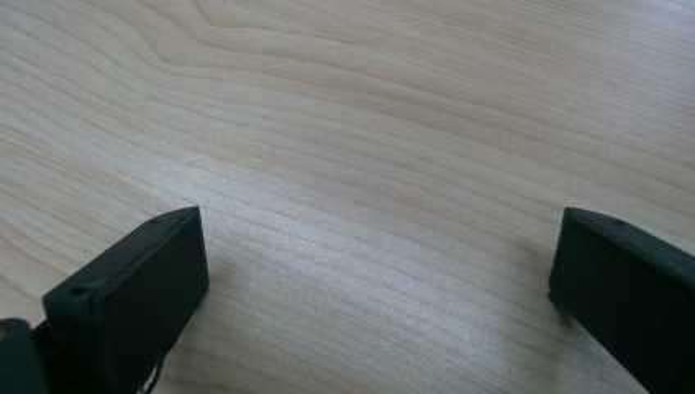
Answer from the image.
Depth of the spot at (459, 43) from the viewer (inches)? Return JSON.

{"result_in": 5.4}

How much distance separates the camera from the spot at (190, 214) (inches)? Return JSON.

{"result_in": 3.1}

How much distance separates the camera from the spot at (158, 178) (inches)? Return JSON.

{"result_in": 4.4}

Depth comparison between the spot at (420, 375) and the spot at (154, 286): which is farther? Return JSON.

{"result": "spot at (420, 375)"}

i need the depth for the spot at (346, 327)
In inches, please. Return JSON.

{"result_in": 3.7}

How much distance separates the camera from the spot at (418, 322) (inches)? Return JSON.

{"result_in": 3.7}

